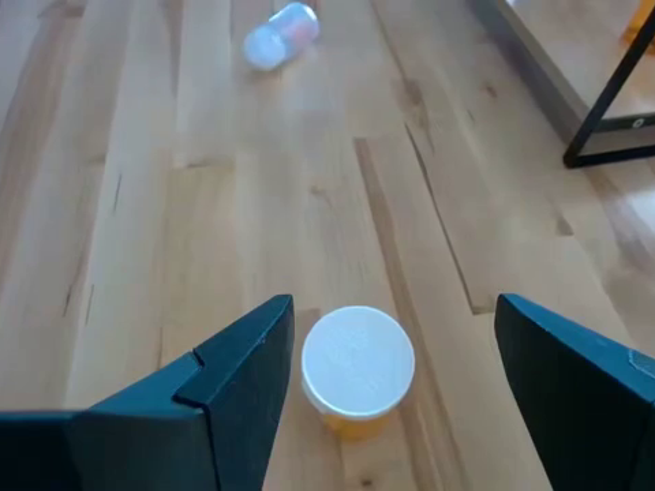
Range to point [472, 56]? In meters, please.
0.391 meters
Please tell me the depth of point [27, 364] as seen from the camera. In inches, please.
9.5 inches
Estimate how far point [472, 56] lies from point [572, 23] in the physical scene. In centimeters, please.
8.3 centimeters
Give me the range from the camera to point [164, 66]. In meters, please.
0.386 meters
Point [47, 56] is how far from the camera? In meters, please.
0.395 meters
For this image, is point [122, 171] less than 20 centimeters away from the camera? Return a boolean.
False
